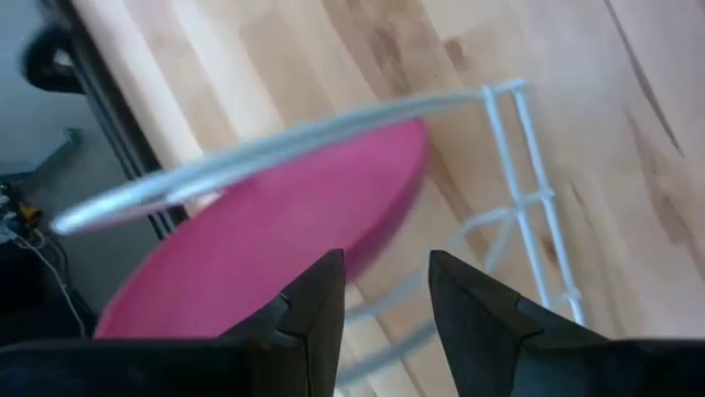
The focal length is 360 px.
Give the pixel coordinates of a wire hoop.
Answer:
[332,122]

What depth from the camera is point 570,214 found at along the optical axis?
228 millimetres

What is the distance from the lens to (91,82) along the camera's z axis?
328mm

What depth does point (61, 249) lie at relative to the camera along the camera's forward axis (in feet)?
5.985

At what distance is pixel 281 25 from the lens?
0.268 m

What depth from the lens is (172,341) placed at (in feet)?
0.114

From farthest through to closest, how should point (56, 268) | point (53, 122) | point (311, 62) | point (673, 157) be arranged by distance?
1. point (56, 268)
2. point (53, 122)
3. point (311, 62)
4. point (673, 157)

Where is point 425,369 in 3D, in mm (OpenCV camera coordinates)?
(57, 137, 291)

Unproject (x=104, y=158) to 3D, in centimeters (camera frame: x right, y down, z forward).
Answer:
(-111.5, -19.5, 156.7)

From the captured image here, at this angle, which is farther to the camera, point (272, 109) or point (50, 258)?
point (50, 258)

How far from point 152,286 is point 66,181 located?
1.962 metres

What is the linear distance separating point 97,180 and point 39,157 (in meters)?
0.299

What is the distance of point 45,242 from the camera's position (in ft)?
6.087

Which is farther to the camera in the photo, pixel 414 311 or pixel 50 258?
pixel 50 258

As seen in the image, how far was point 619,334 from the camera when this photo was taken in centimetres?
23.3

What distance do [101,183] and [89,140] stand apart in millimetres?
195

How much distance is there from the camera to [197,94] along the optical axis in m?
0.309

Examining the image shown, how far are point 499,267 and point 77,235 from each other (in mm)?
2110
